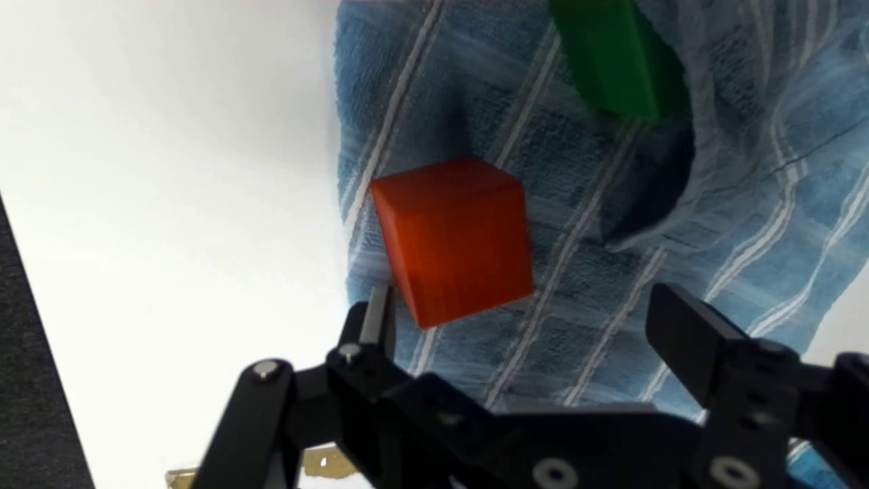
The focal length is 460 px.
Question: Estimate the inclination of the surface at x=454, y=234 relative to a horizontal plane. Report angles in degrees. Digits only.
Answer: 4

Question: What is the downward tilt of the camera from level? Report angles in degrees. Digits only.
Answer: 61

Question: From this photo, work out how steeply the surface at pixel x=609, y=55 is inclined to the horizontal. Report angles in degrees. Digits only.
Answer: 88

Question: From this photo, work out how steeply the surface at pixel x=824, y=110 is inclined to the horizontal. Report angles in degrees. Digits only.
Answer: 16

